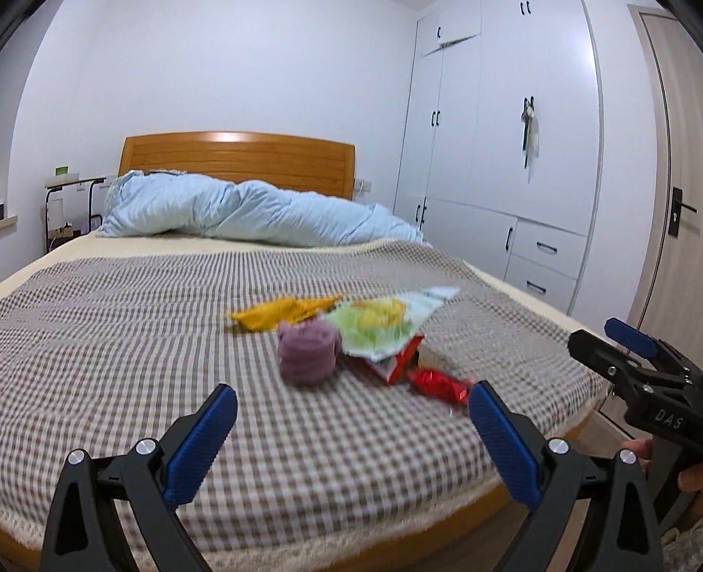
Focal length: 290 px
In camera coordinates, the spot at pixel [232, 87] has a depth of 166 cm.
Along the camera's viewing axis, the yellow wrapper at [284, 311] is 45 cm out.
A straight line from the yellow wrapper at [284, 311] to the wooden headboard at [237, 159] would be 179 cm long.
The depth offset of the spot at pixel [587, 291] relative to the purple wad at [308, 352] is 68 cm.
Between the rumpled light-blue duvet at [261, 216] and the spot at pixel [469, 96], the one that comes first in depth is the rumpled light-blue duvet at [261, 216].
Looking through the camera, the green-and-white bag at [378, 327] is about 36 cm away.
Of the two, the bed at [119, 341] and the wooden headboard at [237, 159], the farther is the wooden headboard.
Of the spot at pixel [328, 218] and the red wrapper at [437, 385], the lower depth value goes to the red wrapper at [437, 385].
